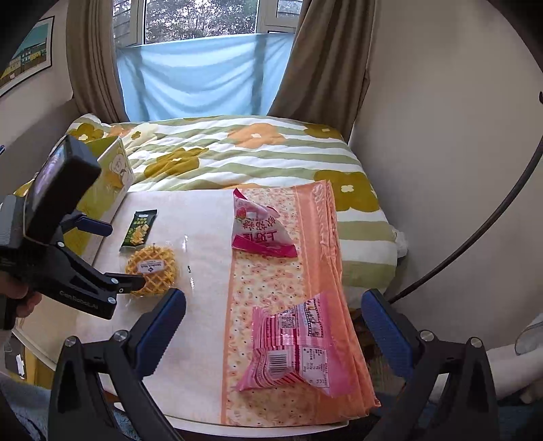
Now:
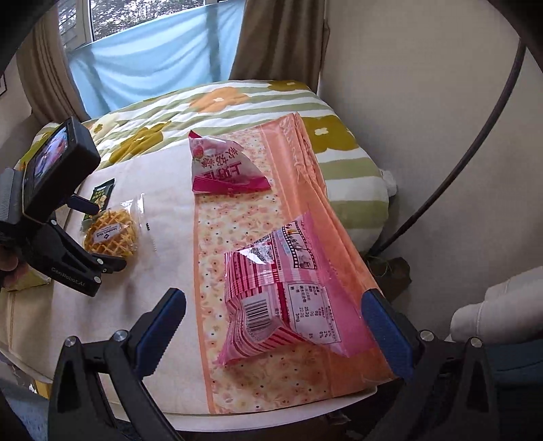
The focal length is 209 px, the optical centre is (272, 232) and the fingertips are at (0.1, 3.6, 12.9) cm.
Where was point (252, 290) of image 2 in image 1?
[278, 346]
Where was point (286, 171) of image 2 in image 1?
[312, 242]
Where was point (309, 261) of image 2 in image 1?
[319, 331]
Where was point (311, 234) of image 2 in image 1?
[323, 311]
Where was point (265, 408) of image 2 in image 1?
[264, 424]
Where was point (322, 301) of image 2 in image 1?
[322, 359]
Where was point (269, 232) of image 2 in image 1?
[291, 298]
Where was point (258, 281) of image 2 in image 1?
[282, 341]
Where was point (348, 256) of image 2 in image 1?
[346, 333]
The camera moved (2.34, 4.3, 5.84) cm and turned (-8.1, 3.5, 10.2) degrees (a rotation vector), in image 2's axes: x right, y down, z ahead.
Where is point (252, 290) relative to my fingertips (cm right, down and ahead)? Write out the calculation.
In image 1: (278, 346)
Lens distortion: too large to triangulate
Estimated depth ≈ 12.6 cm
Right of the camera = (x - centre x) * depth / focal length = (252 - 272) * 12.6 / 209 = -1.2 cm
Down from the camera = (y - centre y) * depth / focal length = (290 - 232) * 12.6 / 209 = 3.5 cm
From the fingertips = (right, down, depth) - fingertips = (-1.2, 3.5, 12.6) - (0.1, 3.6, 12.9) = (-1.3, -0.1, -0.3) cm
Between the fingers? yes
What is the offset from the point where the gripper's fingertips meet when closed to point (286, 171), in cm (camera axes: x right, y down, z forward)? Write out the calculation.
In image 1: (312, 242)
Lens distortion: too large to triangulate
Estimated depth ≈ 28.5 cm
Right of the camera ≈ 2.1 cm
Down from the camera ≈ -8.5 cm
From the fingertips = (right, down, depth) - fingertips = (2.1, -8.5, 28.5) - (0.1, 3.6, 12.9) = (2.0, -12.1, 15.6) cm
Between the fingers? no
